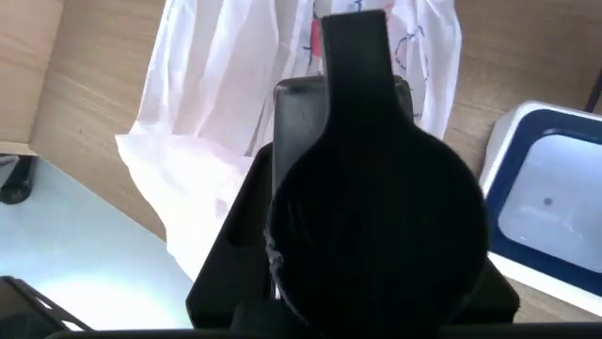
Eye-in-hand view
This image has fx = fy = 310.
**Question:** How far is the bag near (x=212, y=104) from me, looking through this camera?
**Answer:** 30.5cm

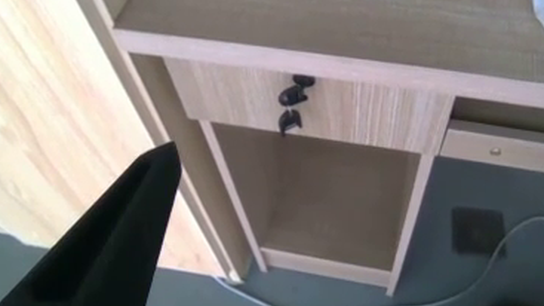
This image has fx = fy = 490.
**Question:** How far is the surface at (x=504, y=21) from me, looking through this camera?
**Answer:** 43.9cm

